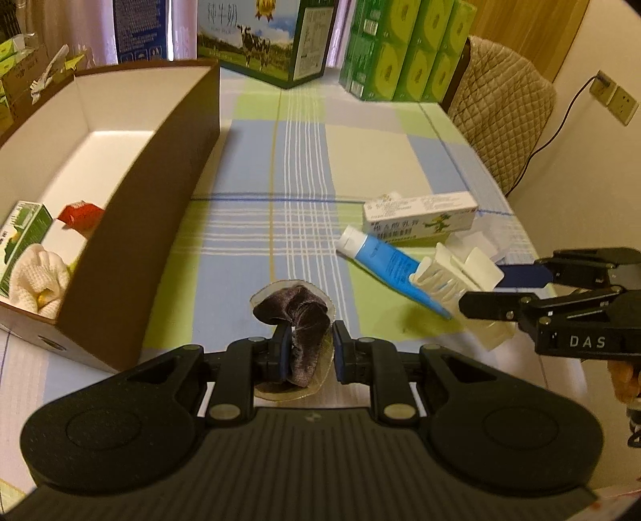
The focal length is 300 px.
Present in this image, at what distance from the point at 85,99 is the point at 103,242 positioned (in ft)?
1.186

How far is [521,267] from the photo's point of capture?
7.37 inches

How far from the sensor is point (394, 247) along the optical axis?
32.3 cm

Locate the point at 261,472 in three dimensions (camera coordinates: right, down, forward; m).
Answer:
(-0.009, 0.039, 0.043)

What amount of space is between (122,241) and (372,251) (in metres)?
0.218

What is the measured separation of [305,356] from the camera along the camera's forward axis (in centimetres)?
13.8

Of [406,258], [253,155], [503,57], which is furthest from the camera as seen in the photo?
[503,57]

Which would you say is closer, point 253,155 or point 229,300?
point 229,300

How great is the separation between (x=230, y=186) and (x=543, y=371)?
434 mm

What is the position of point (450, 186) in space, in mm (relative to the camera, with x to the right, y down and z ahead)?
(208, -102, 413)

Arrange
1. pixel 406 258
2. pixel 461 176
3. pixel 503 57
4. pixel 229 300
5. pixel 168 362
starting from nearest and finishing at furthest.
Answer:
pixel 168 362
pixel 229 300
pixel 406 258
pixel 461 176
pixel 503 57

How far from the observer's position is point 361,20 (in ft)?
1.356

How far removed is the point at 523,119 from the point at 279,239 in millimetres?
859

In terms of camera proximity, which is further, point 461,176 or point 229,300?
point 461,176

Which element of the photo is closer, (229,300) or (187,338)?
(187,338)

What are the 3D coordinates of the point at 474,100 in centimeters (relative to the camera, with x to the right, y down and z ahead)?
(42.6, -40.2, 62.9)

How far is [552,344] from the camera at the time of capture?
11.0 centimetres

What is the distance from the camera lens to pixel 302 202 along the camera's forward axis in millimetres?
341

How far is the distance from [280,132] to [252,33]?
9.59 inches

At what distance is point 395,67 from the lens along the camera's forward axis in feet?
1.569

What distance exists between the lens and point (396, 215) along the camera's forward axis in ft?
0.946

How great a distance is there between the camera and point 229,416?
0.058 metres

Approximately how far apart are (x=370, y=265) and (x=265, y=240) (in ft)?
0.354
